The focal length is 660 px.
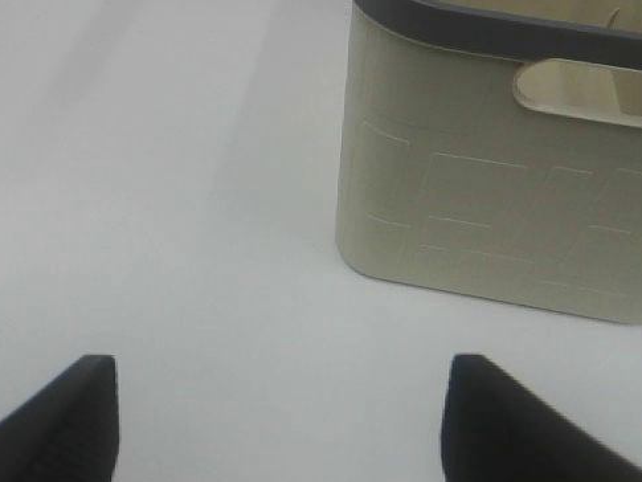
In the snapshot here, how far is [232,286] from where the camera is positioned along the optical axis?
15.91 inches

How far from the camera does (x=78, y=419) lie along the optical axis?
0.315ft

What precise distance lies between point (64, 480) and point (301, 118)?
0.428 metres

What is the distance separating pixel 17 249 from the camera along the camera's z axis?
1.338ft

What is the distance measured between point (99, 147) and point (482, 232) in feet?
0.897

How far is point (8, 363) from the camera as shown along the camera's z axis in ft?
1.185

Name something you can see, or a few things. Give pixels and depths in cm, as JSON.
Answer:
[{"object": "beige basket", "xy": [493, 213], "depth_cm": 33.9}]

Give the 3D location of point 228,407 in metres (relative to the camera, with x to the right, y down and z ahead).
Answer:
(-0.050, 0.089, 0.356)

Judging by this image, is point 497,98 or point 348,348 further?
point 348,348

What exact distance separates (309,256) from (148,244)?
0.103m

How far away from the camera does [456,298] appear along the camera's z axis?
0.411 m

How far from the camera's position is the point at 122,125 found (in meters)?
0.479

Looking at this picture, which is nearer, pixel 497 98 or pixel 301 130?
pixel 497 98

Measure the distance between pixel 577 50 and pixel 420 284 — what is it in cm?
18.2

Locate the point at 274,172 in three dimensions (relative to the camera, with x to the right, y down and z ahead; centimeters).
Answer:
(-3.3, -4.8, 46.5)

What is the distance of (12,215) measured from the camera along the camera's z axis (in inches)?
16.66

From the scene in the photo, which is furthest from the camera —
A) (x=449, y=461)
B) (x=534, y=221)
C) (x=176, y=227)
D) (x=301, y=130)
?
(x=301, y=130)

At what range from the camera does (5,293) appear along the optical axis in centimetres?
38.8
